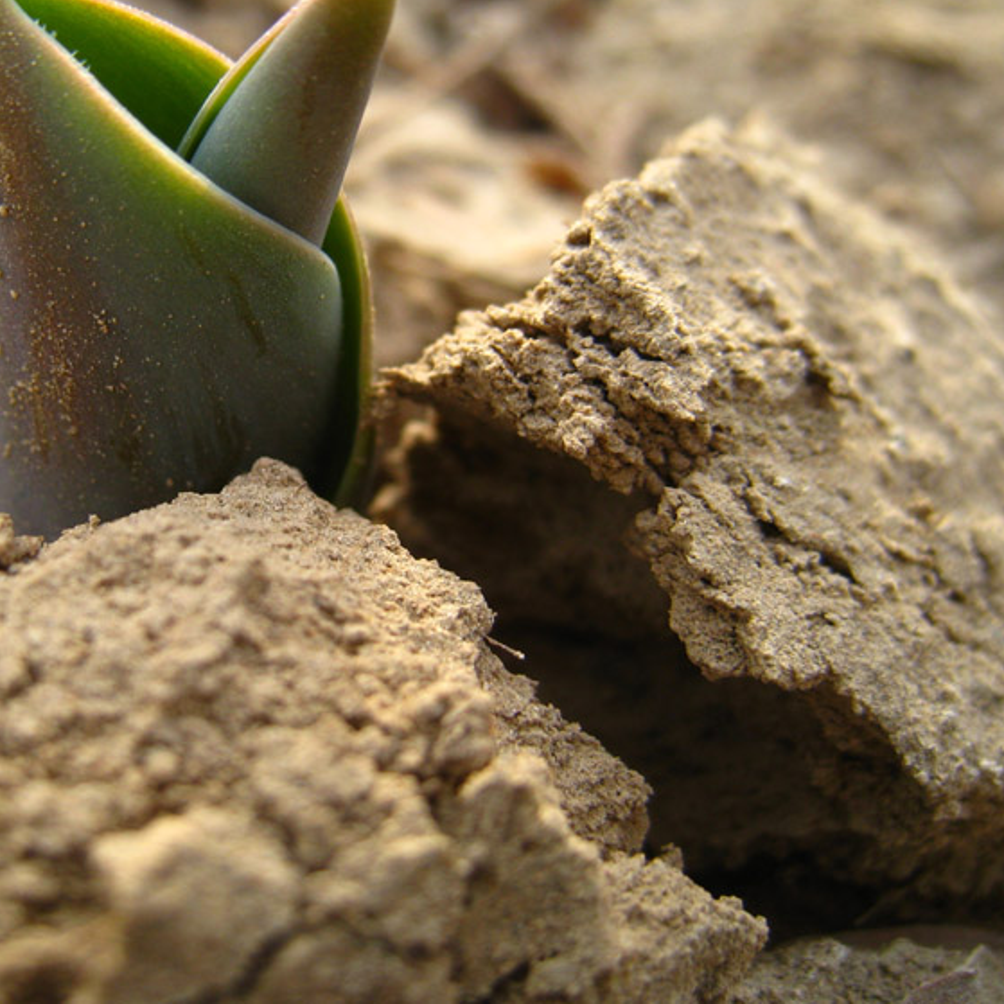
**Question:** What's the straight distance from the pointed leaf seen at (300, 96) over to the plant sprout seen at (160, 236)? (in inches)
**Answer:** They're about 0.5 in apart.

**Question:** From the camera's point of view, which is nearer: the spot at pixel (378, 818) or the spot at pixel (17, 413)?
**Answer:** The spot at pixel (378, 818), by the look of it.

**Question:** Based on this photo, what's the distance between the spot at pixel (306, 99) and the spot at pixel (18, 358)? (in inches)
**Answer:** My estimate is 1.0 in.

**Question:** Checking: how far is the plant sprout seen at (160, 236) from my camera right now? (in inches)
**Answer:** About 3.7 in.

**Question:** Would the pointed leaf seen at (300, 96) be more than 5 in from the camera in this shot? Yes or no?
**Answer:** no

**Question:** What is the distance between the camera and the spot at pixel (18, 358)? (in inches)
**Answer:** The depth is 4.0 in.

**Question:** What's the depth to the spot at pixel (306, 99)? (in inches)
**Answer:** The camera is 3.6 in from the spot at pixel (306, 99).

